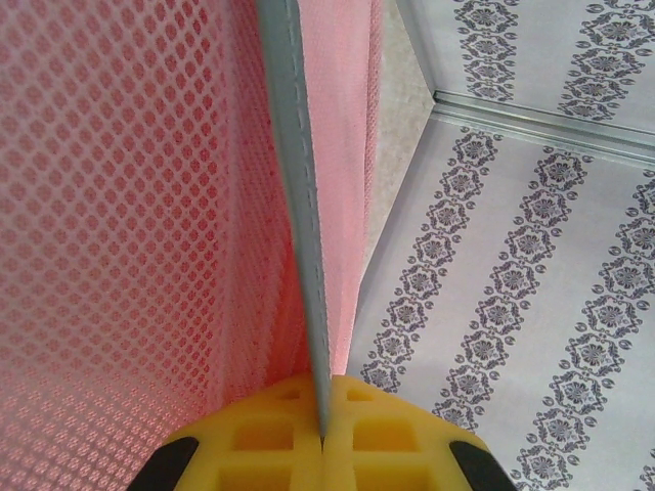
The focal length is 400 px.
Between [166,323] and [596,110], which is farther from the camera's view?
[596,110]

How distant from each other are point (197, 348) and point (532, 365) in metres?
0.628

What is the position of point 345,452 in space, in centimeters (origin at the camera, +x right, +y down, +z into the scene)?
(0.4, 3.1, 6.1)

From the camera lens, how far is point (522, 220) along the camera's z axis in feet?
2.067

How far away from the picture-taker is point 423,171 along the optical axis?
701 mm

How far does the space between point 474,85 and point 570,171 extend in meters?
0.197

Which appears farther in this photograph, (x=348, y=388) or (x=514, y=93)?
(x=514, y=93)

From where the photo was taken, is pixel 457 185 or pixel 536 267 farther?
pixel 457 185

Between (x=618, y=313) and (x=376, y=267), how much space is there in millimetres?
362

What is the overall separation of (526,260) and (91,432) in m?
0.647

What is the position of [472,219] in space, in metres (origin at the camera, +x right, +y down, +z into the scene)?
(0.249, -0.048, 0.661)

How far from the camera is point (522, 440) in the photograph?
59.4cm

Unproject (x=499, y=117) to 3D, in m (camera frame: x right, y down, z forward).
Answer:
(0.289, -0.212, 0.644)

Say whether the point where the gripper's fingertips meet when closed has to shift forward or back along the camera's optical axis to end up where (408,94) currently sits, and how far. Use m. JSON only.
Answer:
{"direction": "forward", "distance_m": 0.433}

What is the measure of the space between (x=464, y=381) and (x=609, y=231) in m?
0.309

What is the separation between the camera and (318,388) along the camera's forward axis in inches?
2.85

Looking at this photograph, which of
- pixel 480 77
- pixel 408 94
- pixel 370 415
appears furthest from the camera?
pixel 480 77

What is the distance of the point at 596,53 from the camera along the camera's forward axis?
442mm

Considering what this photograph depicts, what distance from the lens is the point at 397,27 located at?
42.8cm

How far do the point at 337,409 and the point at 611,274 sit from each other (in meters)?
0.651

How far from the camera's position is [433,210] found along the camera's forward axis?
0.687 meters

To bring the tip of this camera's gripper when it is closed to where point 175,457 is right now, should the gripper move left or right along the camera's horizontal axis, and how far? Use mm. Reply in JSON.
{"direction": "left", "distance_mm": 22}

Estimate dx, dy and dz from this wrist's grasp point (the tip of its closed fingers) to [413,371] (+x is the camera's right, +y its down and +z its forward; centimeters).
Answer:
(15.5, 17.1, 57.6)

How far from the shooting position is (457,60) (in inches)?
22.03

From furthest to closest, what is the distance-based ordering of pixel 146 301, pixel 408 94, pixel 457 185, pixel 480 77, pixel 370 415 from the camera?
pixel 457 185 → pixel 480 77 → pixel 408 94 → pixel 146 301 → pixel 370 415

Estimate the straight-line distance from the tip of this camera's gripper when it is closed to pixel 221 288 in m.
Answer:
0.037

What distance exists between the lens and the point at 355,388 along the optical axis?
83mm
